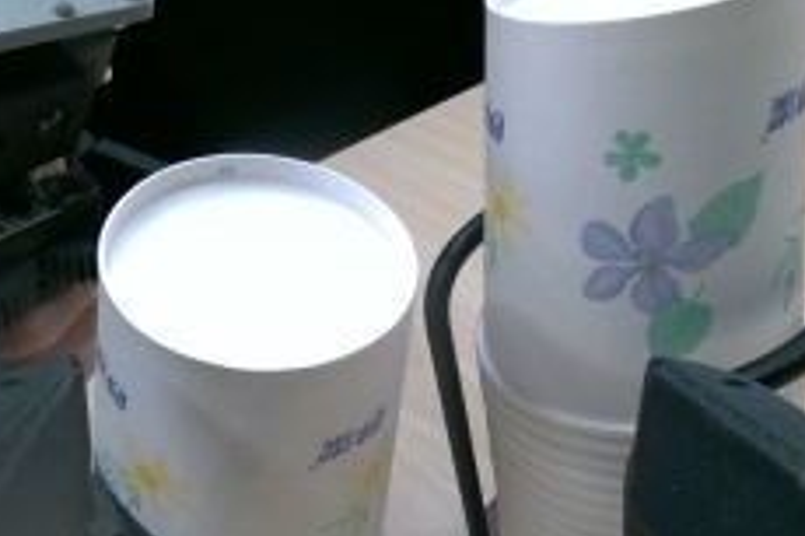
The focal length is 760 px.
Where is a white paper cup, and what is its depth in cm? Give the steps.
Pixel: (253, 250)
Endpoints: (101, 378), (396, 416)
Span in pixels = √((396 − 101)² + (416 − 378)²) = 297 px
Actual span ≈ 5.1 cm
Distance = focal length × actual span ÷ span in pixels = 760 × 5.1 ÷ 297 = 13.1 cm
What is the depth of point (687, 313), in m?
0.139
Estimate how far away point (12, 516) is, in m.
0.070
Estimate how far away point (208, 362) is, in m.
0.110
